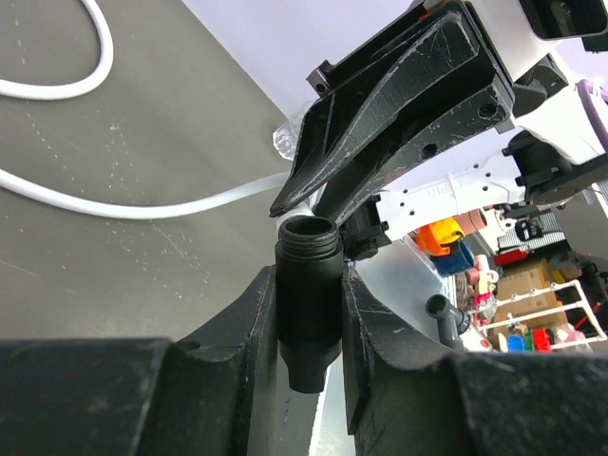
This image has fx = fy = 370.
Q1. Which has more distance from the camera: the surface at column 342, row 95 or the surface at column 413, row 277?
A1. surface at column 413, row 277

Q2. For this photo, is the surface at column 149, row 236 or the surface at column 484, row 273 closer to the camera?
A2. surface at column 149, row 236

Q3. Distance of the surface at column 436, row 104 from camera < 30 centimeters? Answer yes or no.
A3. yes

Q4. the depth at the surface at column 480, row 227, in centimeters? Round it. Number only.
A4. 109

